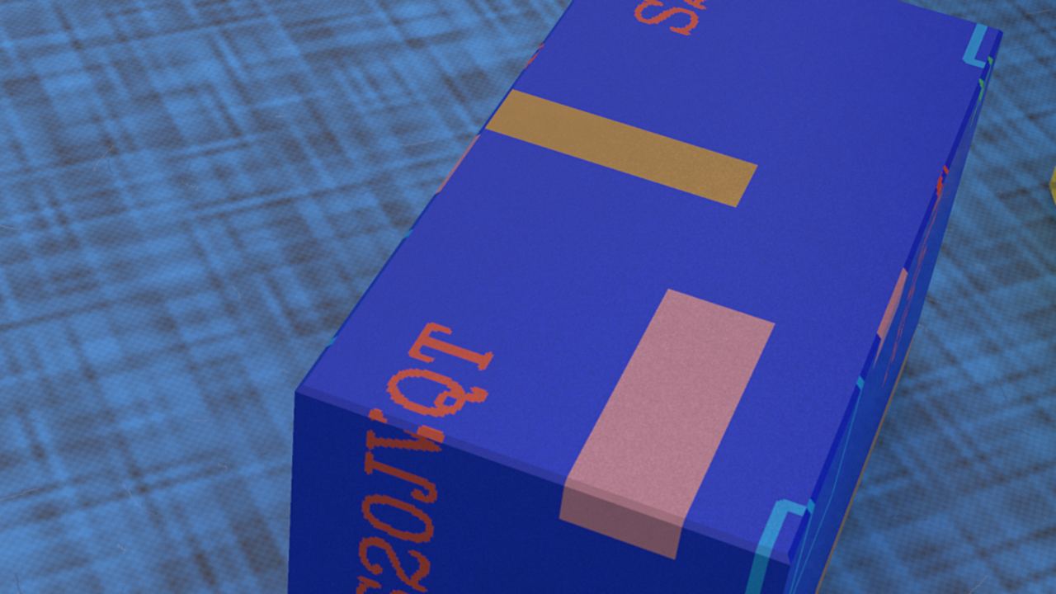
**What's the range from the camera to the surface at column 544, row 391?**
27.4cm

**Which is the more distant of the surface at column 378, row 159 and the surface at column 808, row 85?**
The surface at column 378, row 159

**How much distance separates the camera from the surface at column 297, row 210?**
41.4cm

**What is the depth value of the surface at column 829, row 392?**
27.9cm

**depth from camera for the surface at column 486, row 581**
27.9cm

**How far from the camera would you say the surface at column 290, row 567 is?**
29.3cm

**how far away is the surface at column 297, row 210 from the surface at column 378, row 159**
2.3cm

